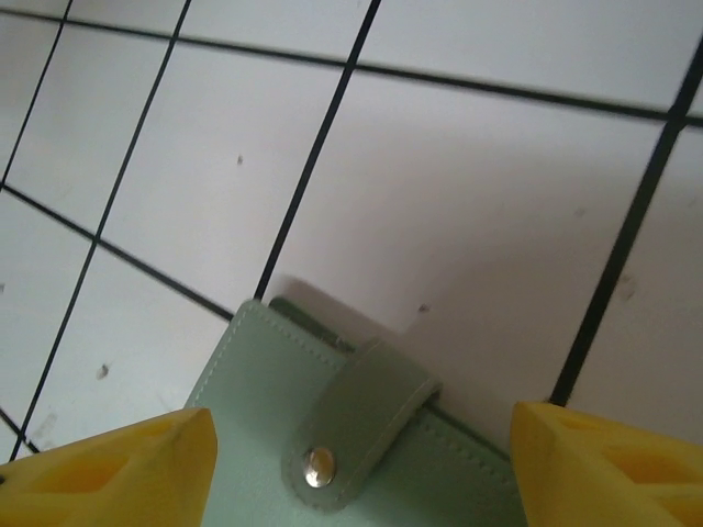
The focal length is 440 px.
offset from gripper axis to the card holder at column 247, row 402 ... 34 mm to the left / 24 mm down
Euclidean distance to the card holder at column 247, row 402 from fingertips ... 52 mm
